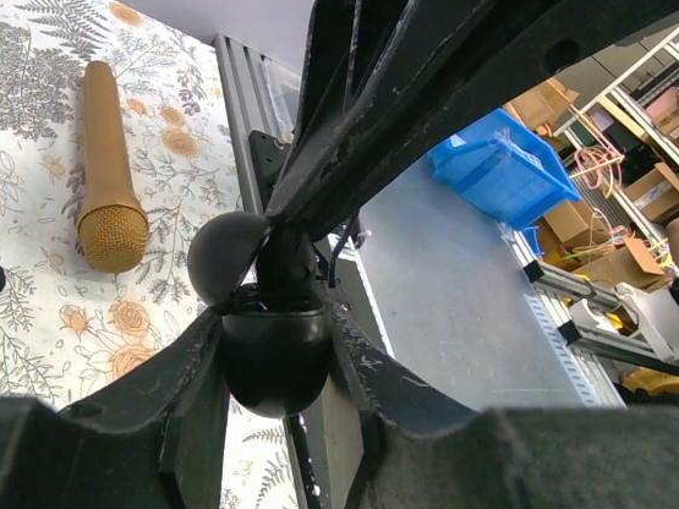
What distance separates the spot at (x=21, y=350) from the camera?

roughly 0.291 metres

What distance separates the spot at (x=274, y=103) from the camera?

roughly 0.686 metres

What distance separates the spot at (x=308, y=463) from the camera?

roughly 0.376 metres

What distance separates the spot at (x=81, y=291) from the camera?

roughly 0.340 metres

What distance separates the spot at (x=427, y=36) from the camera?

roughly 0.123 metres

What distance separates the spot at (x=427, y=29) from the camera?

roughly 0.122 metres

